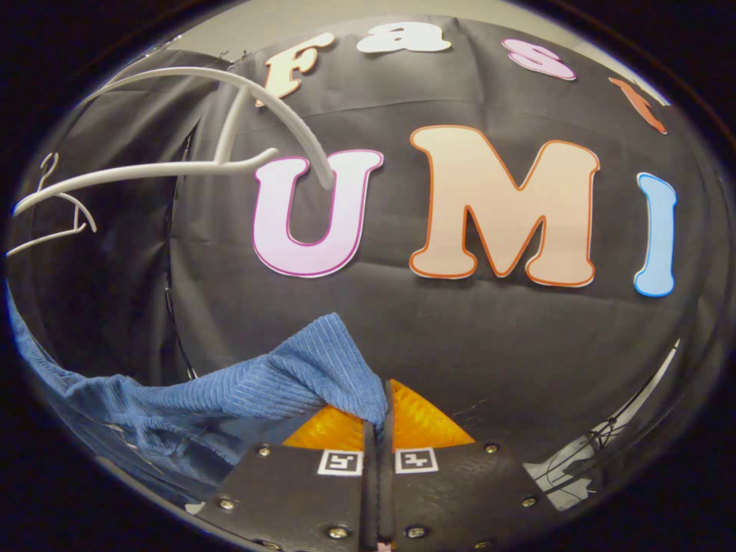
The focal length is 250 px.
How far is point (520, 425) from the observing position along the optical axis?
0.367m

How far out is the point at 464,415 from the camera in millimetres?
408

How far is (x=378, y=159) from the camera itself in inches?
16.22

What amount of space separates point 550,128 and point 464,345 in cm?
49.9

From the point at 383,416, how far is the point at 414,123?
493 mm

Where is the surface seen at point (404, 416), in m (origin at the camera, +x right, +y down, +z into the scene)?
(0.016, 0.072, 0.093)

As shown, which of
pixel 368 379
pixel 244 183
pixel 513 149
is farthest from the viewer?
pixel 244 183

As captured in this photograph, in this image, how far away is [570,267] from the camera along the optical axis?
1.046 ft

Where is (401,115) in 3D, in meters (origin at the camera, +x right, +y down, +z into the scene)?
(0.061, -0.358, 0.379)

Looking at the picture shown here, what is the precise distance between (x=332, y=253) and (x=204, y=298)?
405 mm

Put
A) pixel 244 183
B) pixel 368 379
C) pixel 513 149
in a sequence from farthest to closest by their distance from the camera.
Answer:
pixel 244 183 → pixel 513 149 → pixel 368 379

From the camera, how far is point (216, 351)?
56.8 cm

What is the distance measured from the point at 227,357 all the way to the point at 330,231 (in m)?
0.480

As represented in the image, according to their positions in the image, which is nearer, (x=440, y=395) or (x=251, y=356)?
(x=440, y=395)

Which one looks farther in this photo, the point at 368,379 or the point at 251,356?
the point at 251,356

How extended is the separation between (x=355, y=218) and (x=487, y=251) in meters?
0.243

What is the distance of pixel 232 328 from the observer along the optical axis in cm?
54.1

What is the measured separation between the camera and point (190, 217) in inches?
21.77

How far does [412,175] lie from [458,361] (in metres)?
0.389

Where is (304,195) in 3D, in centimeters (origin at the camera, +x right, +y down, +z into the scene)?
(-13.2, -19.0, 47.1)

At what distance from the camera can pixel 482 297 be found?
0.385m

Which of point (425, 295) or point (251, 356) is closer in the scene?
point (425, 295)

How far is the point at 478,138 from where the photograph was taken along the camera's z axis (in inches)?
12.86
